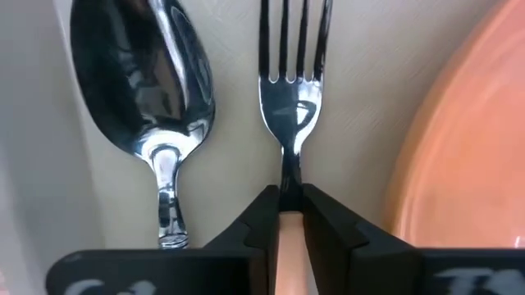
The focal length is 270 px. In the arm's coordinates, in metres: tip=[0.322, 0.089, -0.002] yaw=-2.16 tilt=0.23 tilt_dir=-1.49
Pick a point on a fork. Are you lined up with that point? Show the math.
Fork: at (290, 97)
Where the gripper would land: (289, 197)
Gap right in the image ≈ -0.001 m
Gap up in the image ≈ 0.040 m
Image right, in the arm's axes = (cos(yaw), sin(yaw)) = (cos(-2.16), sin(-2.16)) = (-0.556, -0.831)
Image up, in the arm's axes = (-sin(yaw), cos(yaw)) = (0.831, -0.556)
Move = gap right × image right + gap up × image up = -0.001 × (-0.556, -0.831) + 0.040 × (0.831, -0.556) = (0.034, -0.021) m
New position = tip + move = (0.322, 0.089) + (0.034, -0.021) = (0.356, 0.068) m
Length of the move = √(0.034² + (-0.021)²) = 0.040 m
Lined up (within 0.02 m)? 0.040 ≥ 0.02, so no
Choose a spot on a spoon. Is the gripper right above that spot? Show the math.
Spoon: at (141, 61)
Where the gripper would land: (289, 197)
Gap right in the image ≈ -0.050 m
Gap up in the image ≈ 0.052 m
Image right, in the arm's axes = (cos(yaw), sin(yaw)) = (cos(-2.16), sin(-2.16)) = (-0.556, -0.831)
Image up, in the arm's axes = (-sin(yaw), cos(yaw)) = (0.831, -0.556)
Move = gap right × image right + gap up × image up = -0.050 × (-0.556, -0.831) + 0.052 × (0.831, -0.556) = (0.071, 0.013) m
New position = tip + move = (0.322, 0.089) + (0.071, 0.013) = (0.393, 0.102) m
Length of the move = √(0.071² + 0.013²) = 0.072 m
Lined up (within 0.02 m)? 0.072 ≥ 0.02, so no
